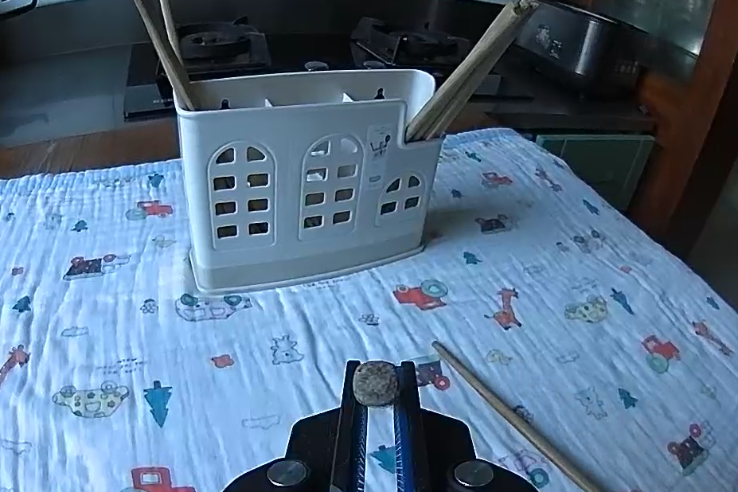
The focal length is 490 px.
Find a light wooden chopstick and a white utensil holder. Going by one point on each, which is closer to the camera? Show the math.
Light wooden chopstick: pixel (525, 429), depth ≈ 28.6 cm
White utensil holder: pixel (303, 177), depth ≈ 32.3 cm
Comparison: 28.6 < 32.3
Answer: light wooden chopstick
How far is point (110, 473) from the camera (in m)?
0.222
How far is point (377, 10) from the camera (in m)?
1.133
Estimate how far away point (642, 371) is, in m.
0.340
